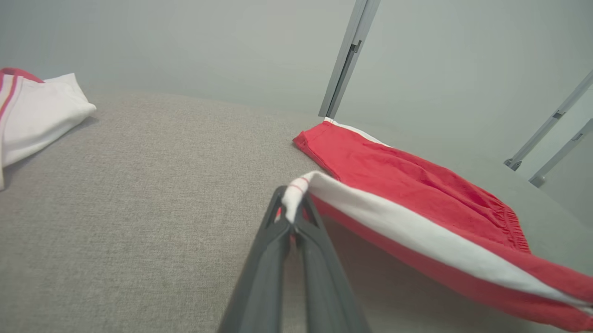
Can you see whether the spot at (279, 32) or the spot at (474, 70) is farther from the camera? spot at (474, 70)
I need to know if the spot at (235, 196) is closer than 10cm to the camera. No.
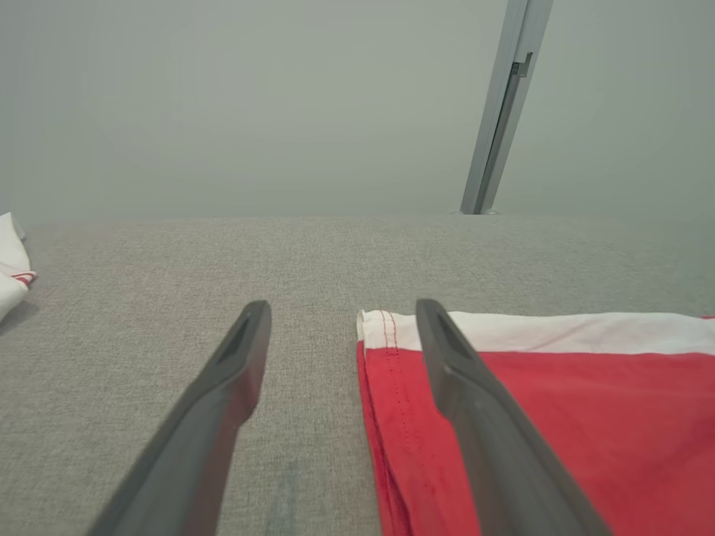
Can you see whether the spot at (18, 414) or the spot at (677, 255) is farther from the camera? spot at (677, 255)
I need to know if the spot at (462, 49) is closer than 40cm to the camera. No.
